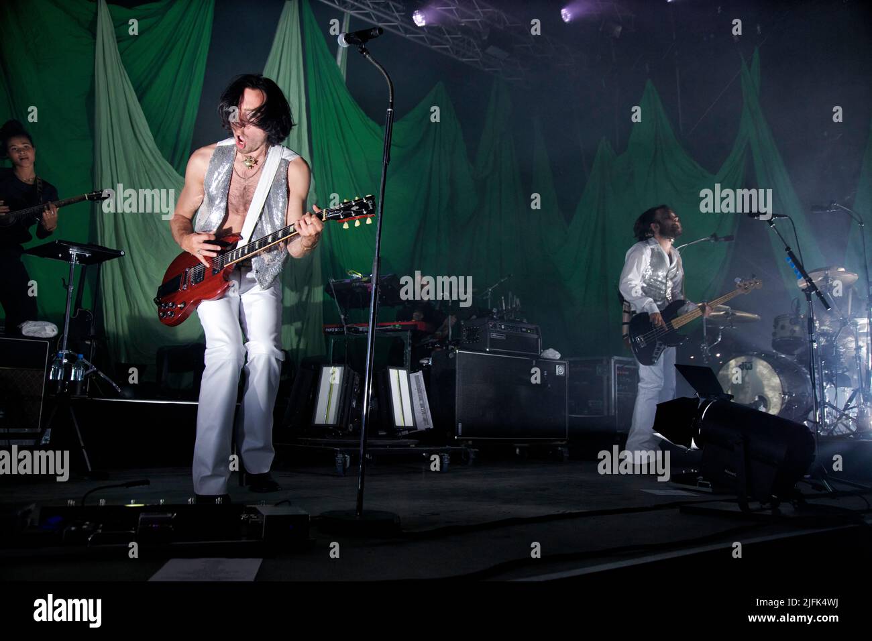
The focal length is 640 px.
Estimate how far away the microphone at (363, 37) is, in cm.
206.1
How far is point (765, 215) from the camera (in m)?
4.188
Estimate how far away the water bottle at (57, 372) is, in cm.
368.0
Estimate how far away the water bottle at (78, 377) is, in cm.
381.1
